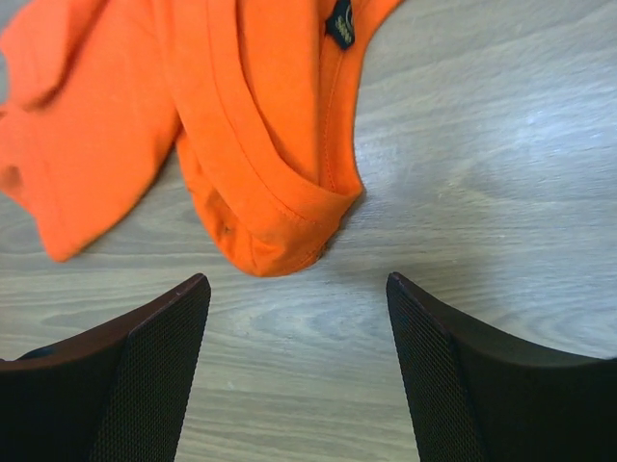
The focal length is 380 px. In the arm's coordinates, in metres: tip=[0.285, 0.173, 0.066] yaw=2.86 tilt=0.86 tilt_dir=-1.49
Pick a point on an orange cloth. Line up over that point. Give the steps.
Orange cloth: at (243, 82)
Going straight down, the gripper lands at: (337, 262)
Offset right in the picture ≈ -0.032 m
Offset up in the picture ≈ 0.086 m
Picture right, in the arm's axes = (cos(yaw), sin(yaw)) = (cos(2.86), sin(2.86)) = (-0.961, 0.278)
Picture up, in the arm's axes = (-sin(yaw), cos(yaw)) = (-0.278, -0.961)
Move = offset right × picture right + offset up × picture up = -0.032 × (-0.961, 0.278) + 0.086 × (-0.278, -0.961) = (0.007, -0.092) m
Target = tip + move = (0.285, 0.173) + (0.007, -0.092) = (0.292, 0.081) m
Length of the move = √(0.007² + (-0.092)²) = 0.092 m
Lined up to begin with (within 0.02 m)? 0.092 ≥ 0.02, so no
